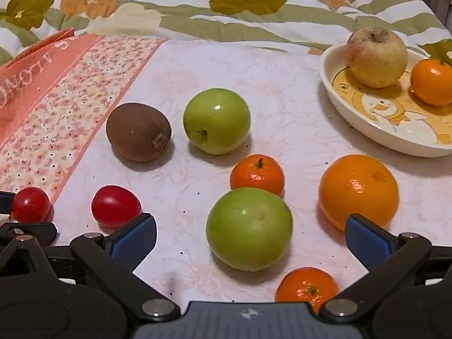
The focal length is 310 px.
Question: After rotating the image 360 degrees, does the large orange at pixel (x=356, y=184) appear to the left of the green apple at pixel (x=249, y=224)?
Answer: no

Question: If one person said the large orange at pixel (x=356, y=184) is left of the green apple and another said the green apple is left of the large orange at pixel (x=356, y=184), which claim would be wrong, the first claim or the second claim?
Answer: the first claim

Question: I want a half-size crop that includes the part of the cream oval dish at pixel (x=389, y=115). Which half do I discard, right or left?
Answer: left

